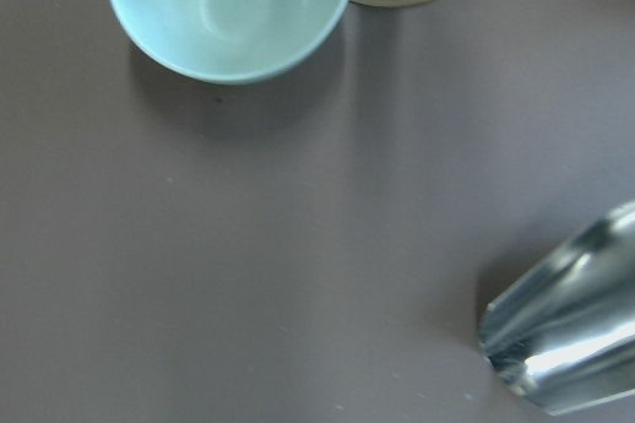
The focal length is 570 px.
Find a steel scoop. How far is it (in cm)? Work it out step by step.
Position in the image: (601, 323)
Endpoints: (581, 233), (628, 394)
Apparent size = √((628 − 581)² + (394 − 233)²) = 168 px
True size ≈ 9.4 cm
Distance from the camera = focal length × true size / apparent size = 570 × 9.4 / 168 = 31.9 cm
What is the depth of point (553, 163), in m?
0.34
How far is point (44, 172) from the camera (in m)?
0.35
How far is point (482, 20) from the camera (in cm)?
35.6
